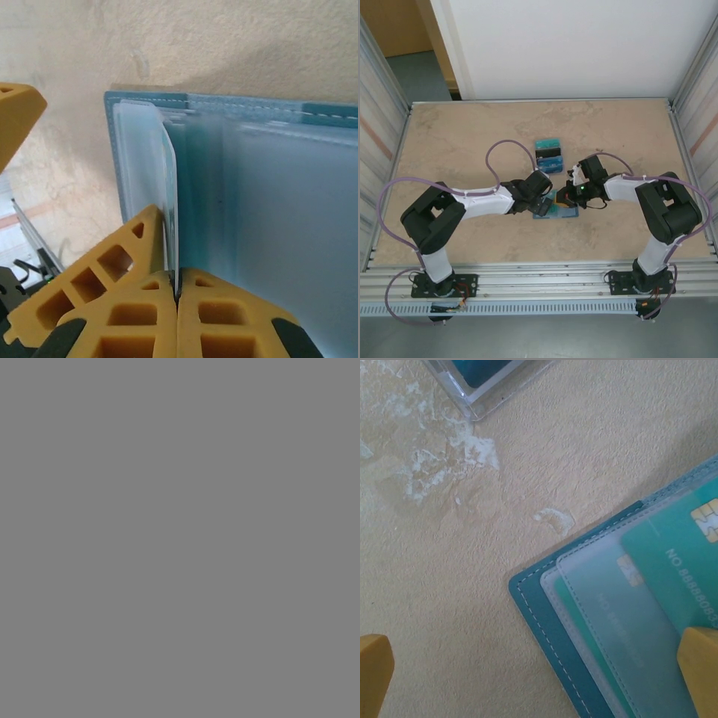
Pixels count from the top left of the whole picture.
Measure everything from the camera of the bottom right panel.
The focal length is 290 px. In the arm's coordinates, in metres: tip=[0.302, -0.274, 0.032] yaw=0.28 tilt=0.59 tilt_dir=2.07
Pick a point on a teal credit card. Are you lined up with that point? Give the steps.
Teal credit card: at (713, 569)
Going straight down, the gripper lands at: (537, 635)
Offset right in the image ~ 0.057 m
Offset up in the image ~ 0.023 m
Image right, in the arm's axes = (cos(yaw), sin(yaw)) = (cos(0.28), sin(0.28)) = (0.961, 0.276)
Image up, in the arm's axes = (-sin(yaw), cos(yaw)) = (-0.276, 0.961)
Move = offset right * image right + offset up * image up = 0.057 * (0.961, 0.276) + 0.023 * (-0.276, 0.961) = (0.048, 0.038) m
Target = tip + move = (0.302, -0.274) + (0.048, 0.038) = (0.350, -0.236) m
Distance to move = sqrt(0.048**2 + 0.038**2) = 0.061 m
Lined up (within 0.02 m)? 0.061 >= 0.02, so no
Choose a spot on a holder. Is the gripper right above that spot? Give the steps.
Holder: at (540, 606)
Going straight down, the gripper lands at: (537, 635)
Offset right in the image ~ 0.002 m
Offset up in the image ~ 0.010 m
Image right, in the arm's axes = (cos(yaw), sin(yaw)) = (cos(0.28), sin(0.28)) = (0.961, 0.276)
Image up, in the arm's axes = (-sin(yaw), cos(yaw)) = (-0.276, 0.961)
Move = offset right * image right + offset up * image up = 0.002 * (0.961, 0.276) + 0.010 * (-0.276, 0.961) = (-0.001, 0.010) m
Target = tip + move = (0.302, -0.274) + (-0.001, 0.010) = (0.301, -0.264) m
Distance to move = sqrt((-0.001)**2 + 0.010**2) = 0.010 m
Lined up (within 0.02 m)? 0.010 < 0.02, so yes
